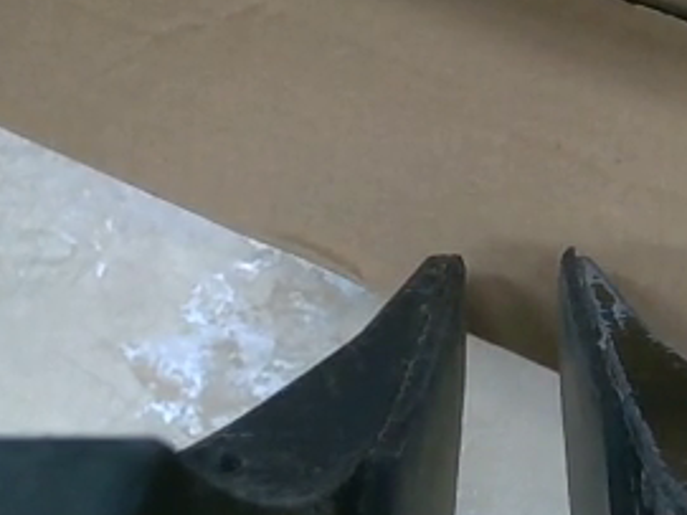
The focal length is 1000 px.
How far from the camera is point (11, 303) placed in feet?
1.263

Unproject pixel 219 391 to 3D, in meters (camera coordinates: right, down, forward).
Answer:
(-0.041, 0.045, 0.359)

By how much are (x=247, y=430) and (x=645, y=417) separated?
34 millimetres

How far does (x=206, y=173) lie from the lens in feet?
0.558

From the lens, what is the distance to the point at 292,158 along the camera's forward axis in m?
0.166

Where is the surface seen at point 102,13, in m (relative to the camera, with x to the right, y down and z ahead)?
(-0.041, -0.042, 0.177)

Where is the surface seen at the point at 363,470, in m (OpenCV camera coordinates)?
(0.002, 0.015, 0.073)

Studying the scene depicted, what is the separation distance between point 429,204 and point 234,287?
209mm

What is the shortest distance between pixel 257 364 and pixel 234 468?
0.922 feet

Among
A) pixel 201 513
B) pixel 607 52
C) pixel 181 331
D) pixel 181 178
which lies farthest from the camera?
pixel 181 331

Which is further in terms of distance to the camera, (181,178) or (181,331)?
(181,331)

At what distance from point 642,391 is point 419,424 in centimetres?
2.1

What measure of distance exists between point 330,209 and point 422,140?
18 mm

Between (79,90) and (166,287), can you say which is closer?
(79,90)

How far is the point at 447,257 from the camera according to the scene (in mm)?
144

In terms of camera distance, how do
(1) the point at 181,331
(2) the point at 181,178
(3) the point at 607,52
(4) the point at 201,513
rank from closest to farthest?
(4) the point at 201,513, (3) the point at 607,52, (2) the point at 181,178, (1) the point at 181,331

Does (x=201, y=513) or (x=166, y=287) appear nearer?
(x=201, y=513)

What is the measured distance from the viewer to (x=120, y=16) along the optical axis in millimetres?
176

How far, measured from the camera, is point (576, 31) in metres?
0.152

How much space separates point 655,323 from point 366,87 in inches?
2.34

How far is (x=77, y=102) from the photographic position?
0.178 meters

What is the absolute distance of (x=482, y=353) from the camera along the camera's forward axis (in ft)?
1.091

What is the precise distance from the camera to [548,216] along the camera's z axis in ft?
0.500
